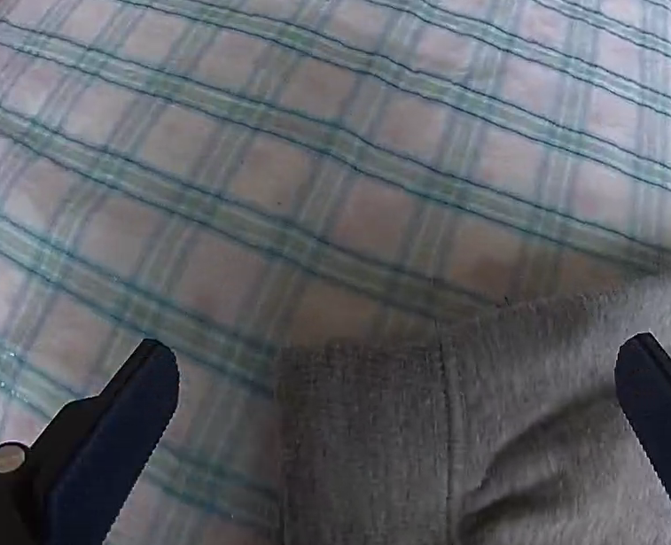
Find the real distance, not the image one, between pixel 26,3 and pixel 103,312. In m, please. 0.142 m
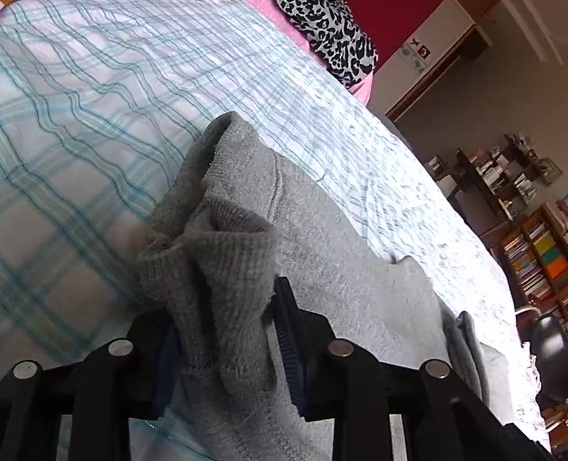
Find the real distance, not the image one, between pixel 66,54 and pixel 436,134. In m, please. 5.065 m
